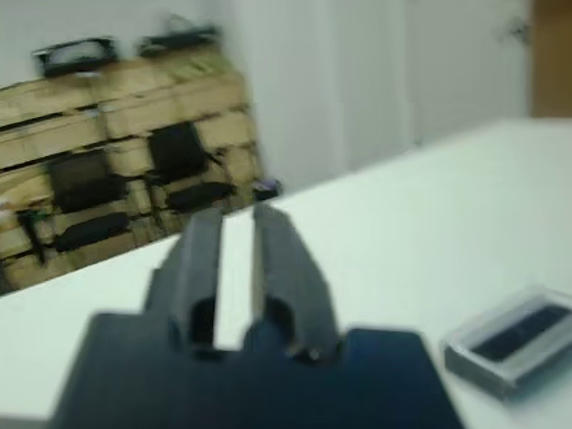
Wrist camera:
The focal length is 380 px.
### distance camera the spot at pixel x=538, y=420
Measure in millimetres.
approximately 236 mm

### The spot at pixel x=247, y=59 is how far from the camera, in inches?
approximately 123.8 in

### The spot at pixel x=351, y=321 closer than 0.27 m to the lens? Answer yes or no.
no

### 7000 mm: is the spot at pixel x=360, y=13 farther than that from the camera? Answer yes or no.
no

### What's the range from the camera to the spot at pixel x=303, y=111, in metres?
approximately 3.394 m

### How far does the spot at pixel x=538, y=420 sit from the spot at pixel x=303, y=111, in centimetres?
approximately 331.1 cm

